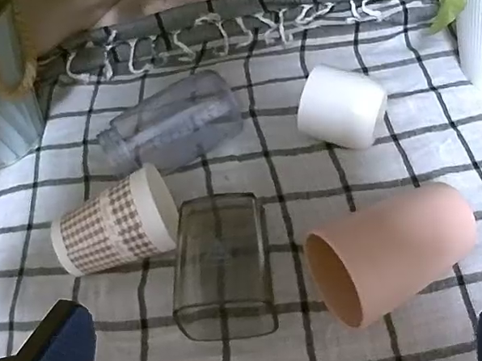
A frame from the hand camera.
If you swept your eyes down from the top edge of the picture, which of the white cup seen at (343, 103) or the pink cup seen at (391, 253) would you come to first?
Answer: The white cup.
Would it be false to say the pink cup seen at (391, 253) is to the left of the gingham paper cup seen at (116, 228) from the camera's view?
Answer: Yes.
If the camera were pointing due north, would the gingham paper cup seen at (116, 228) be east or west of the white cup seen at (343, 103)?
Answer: West.
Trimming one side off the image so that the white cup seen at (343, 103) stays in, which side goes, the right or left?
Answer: Left.
